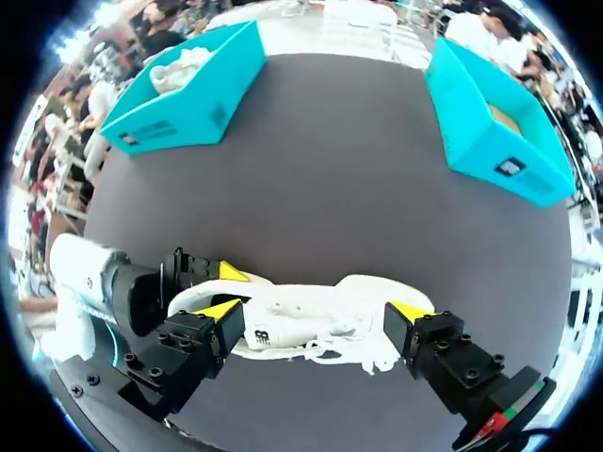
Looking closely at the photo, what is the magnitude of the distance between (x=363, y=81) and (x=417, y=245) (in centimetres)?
34.8

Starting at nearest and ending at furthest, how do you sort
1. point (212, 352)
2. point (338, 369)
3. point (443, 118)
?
point (212, 352), point (338, 369), point (443, 118)

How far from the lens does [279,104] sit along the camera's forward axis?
0.32 m

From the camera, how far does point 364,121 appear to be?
29.8 centimetres

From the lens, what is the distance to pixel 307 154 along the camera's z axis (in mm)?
289

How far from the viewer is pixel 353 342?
0.532ft

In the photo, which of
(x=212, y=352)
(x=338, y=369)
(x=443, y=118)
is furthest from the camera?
(x=443, y=118)

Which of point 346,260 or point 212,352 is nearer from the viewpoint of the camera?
point 212,352

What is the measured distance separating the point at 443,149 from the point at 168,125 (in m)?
0.50

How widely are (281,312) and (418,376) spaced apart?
12.6 cm

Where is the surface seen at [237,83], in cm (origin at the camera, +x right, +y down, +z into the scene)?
(-15.5, -29.8, 29.3)

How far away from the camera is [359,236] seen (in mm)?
259

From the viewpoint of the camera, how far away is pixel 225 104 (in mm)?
285

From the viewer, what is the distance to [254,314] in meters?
0.16

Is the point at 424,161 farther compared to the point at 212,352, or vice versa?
the point at 424,161

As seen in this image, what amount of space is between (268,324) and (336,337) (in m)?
0.06

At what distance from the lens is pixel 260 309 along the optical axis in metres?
0.16

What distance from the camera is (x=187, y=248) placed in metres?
0.27

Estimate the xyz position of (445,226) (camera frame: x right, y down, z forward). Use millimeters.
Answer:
(197, -8, 254)

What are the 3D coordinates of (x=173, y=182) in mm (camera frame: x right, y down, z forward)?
(-270, -94, 300)

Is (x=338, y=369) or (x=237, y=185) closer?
(x=338, y=369)

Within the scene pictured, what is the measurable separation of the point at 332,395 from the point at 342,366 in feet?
0.18

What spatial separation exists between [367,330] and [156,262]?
35.3cm
